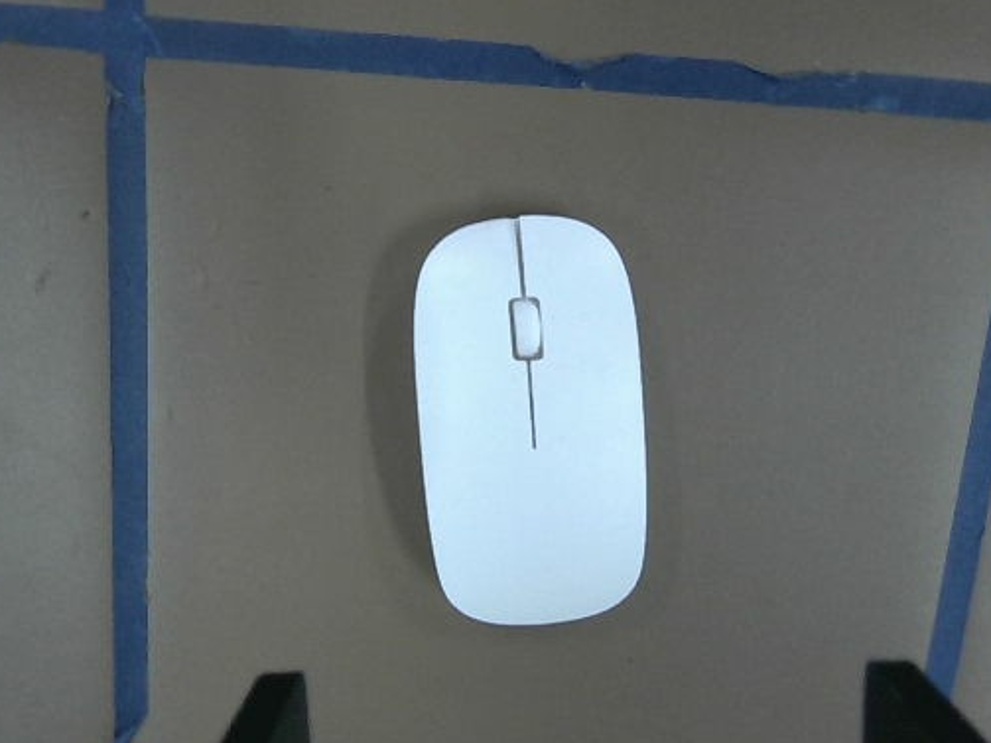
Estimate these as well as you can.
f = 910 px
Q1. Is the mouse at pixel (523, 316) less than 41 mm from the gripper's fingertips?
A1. nope

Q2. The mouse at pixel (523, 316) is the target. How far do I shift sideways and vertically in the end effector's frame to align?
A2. left 10 mm / up 62 mm

